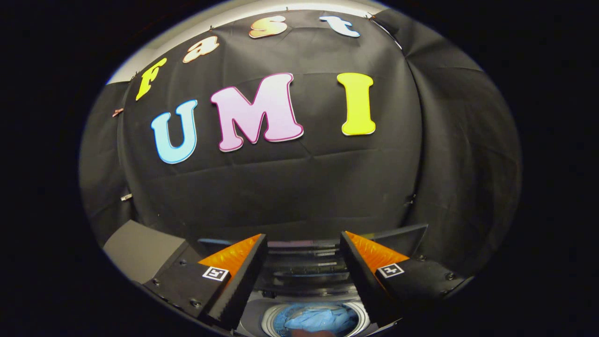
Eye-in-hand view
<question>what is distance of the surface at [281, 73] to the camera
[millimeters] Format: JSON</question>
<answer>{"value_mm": 475}</answer>
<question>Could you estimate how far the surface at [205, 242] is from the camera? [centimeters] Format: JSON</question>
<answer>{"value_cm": 20}</answer>
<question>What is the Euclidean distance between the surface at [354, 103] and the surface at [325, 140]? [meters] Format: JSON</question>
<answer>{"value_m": 0.21}</answer>
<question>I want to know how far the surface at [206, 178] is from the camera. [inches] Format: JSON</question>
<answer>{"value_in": 24}</answer>
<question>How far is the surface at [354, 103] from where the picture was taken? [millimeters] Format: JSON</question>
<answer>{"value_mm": 528}</answer>
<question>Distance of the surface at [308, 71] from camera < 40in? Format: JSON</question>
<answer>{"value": true}</answer>
